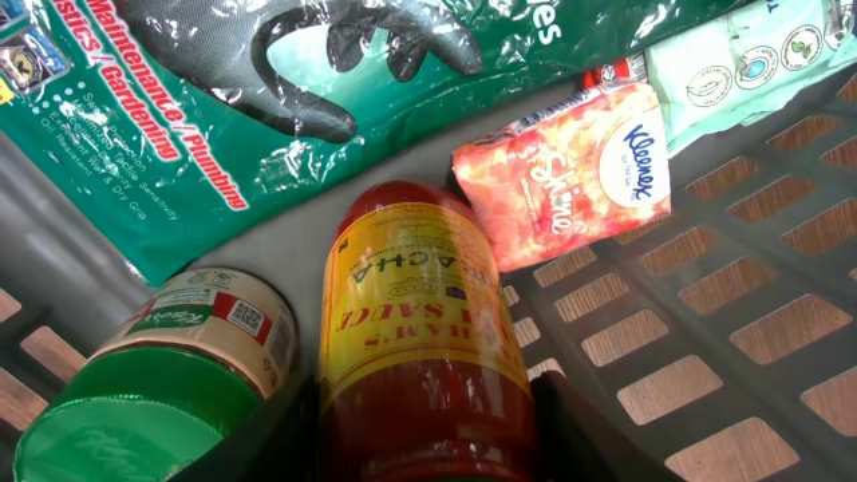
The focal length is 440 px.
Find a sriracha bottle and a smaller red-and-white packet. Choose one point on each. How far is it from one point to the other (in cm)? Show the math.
Sriracha bottle: at (430, 417), depth: about 7.7 cm
Smaller red-and-white packet: at (564, 176), depth: about 16.2 cm
Difference across the image: about 7.5 cm
Depth difference = 16.2 - 7.7 = 8.5 cm
Total distance = sqrt(difference across the image^2 + depth difference^2) = sqrt(7.5^2 + 8.5^2) = 11.3 cm
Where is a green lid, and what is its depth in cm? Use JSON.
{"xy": [153, 402], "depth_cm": 12.4}
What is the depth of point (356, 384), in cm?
8.5
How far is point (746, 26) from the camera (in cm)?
15.4
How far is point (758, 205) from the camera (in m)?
0.155
